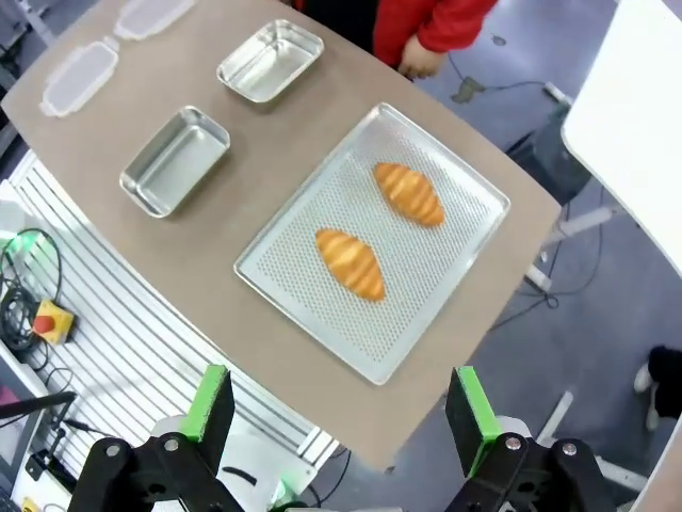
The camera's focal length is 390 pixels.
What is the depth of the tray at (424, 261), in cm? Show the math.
Actual span ≈ 30.8 cm
Opposite edges: (305, 182), (447, 296)
Span in the image = sqrt((447 - 305)^2 + (296 - 182)^2) = 182 px
Distance = focal length * actual span / span in the image = 390 * 30.8 / 182 = 66.0 cm
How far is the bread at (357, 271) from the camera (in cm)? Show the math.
Actual span ≈ 12.9 cm
Opposite edges: (331, 229), (375, 300)
Span in the image = sqrt((375 - 331)^2 + (300 - 229)^2) = 84 px
Distance = focal length * actual span / span in the image = 390 * 12.9 / 84 = 59.9 cm
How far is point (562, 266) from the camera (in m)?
1.60
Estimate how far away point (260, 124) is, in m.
0.66
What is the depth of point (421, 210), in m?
0.62
